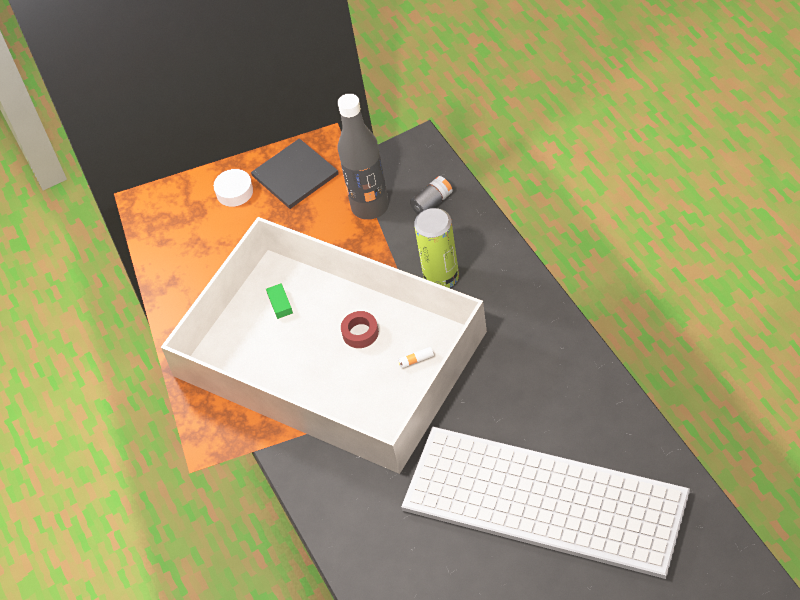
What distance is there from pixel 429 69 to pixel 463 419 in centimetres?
151.7

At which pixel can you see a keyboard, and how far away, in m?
(548, 501), 1.982 m

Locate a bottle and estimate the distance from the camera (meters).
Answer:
(361,162), 2.221 meters

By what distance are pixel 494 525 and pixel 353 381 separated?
314mm

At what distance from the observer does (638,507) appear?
77.23 inches

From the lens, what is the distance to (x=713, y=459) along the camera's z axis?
2762 millimetres

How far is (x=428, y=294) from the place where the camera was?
7.115 ft

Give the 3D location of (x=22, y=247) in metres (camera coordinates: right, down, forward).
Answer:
(-0.819, -0.114, 3.267)

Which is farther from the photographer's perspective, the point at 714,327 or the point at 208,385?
the point at 714,327

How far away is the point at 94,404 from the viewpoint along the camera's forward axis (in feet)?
9.837

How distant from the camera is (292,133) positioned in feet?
9.082

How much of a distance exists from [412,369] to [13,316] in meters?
1.306

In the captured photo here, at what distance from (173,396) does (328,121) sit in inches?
31.55

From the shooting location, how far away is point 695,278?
118.41 inches

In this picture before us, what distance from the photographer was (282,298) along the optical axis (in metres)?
2.232

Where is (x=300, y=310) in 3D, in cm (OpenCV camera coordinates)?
(-14.8, 1.6, 223.4)

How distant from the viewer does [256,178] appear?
7.869 ft

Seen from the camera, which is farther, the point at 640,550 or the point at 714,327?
the point at 714,327

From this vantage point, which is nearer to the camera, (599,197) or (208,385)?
(208,385)
